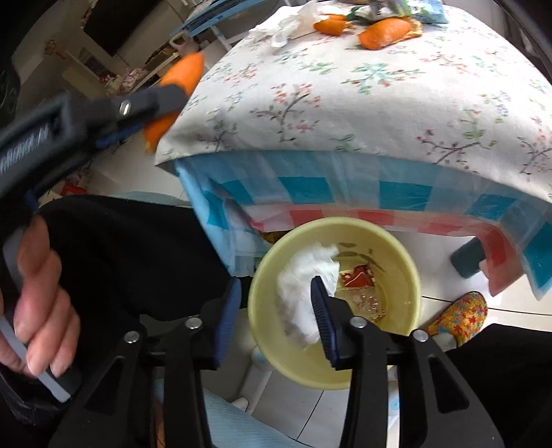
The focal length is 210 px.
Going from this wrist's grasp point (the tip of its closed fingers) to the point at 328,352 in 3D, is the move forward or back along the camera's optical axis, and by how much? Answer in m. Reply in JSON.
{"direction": "back", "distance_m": 0.059}

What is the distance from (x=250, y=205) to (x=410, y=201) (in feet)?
0.696

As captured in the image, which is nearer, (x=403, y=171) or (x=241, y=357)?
(x=403, y=171)

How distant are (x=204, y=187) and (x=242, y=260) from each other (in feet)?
0.450

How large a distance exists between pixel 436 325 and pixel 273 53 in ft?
1.645

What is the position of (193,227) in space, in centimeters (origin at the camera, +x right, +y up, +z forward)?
(-12.5, 0.5, 30.4)

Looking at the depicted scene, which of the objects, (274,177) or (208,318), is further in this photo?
(274,177)

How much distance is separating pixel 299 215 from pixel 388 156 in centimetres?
20.3

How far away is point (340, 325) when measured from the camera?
78 millimetres

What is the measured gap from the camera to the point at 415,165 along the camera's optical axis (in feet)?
0.448

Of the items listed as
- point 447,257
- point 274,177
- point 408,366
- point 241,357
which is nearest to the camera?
point 408,366

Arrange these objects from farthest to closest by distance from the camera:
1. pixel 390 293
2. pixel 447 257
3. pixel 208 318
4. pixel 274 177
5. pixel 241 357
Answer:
1. pixel 241 357
2. pixel 447 257
3. pixel 390 293
4. pixel 274 177
5. pixel 208 318

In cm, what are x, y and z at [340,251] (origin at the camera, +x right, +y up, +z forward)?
(10.9, -3.4, 34.9)

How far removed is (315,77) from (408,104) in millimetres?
68

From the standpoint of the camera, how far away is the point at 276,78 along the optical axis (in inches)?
5.45

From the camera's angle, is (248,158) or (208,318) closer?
(208,318)

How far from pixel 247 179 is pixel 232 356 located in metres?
0.474

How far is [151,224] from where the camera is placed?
0.242m

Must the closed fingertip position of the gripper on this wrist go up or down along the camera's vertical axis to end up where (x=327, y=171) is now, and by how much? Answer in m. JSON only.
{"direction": "up", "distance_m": 0.092}

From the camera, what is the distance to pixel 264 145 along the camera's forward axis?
0.166m

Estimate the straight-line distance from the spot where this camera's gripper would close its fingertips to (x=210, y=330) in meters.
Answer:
0.060

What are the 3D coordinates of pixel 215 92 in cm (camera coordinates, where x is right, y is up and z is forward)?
(-6.3, 14.3, 17.8)

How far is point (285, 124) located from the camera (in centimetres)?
14.0

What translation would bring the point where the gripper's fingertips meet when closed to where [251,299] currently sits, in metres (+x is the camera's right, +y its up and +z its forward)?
(-0.033, -0.052, 0.135)

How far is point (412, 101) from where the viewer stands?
3.40 inches

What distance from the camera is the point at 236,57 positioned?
0.219 metres

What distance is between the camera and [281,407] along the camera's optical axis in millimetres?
383
